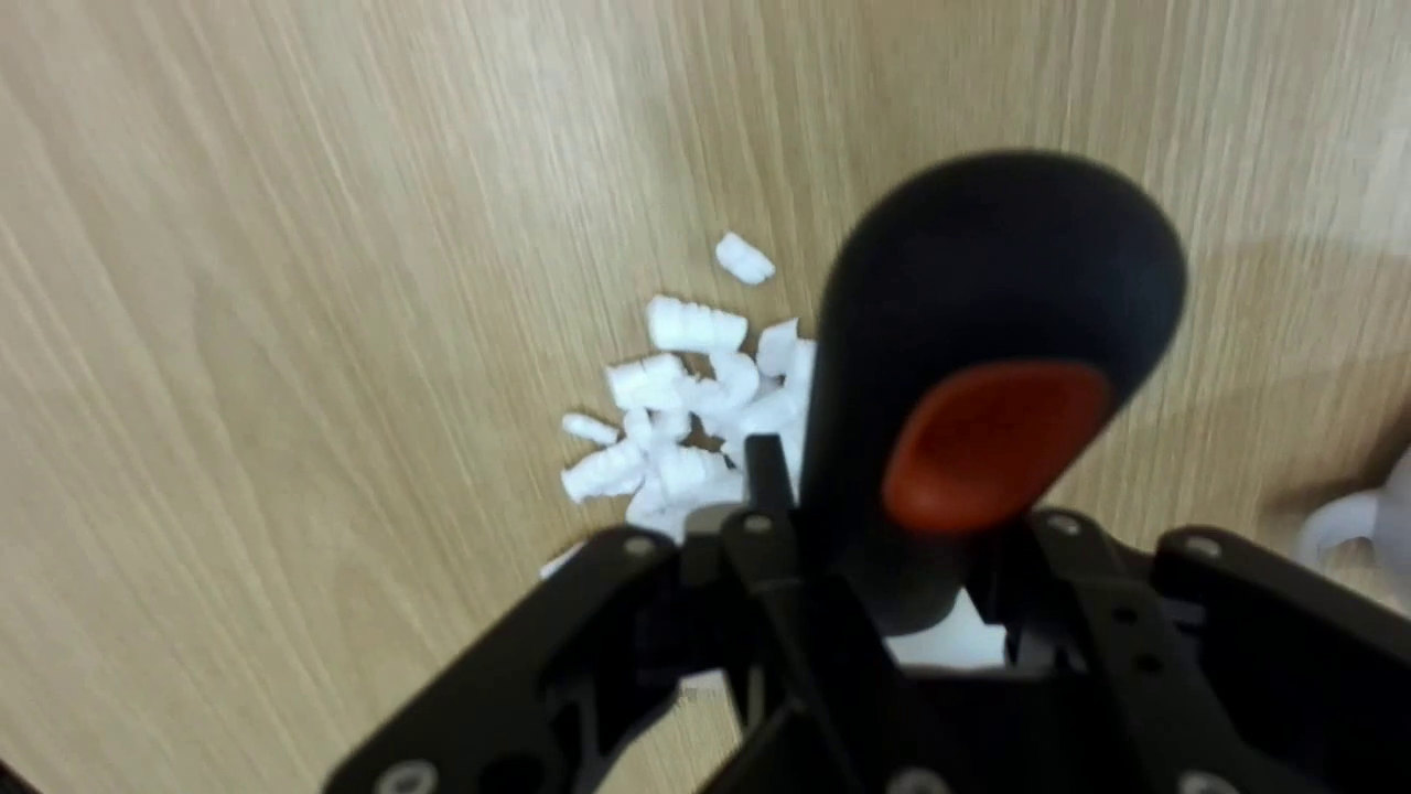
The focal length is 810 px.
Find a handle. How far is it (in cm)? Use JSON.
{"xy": [1006, 290], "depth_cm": 7.9}
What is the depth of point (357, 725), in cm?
33.4
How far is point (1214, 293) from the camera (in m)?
0.251
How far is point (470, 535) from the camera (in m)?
0.286
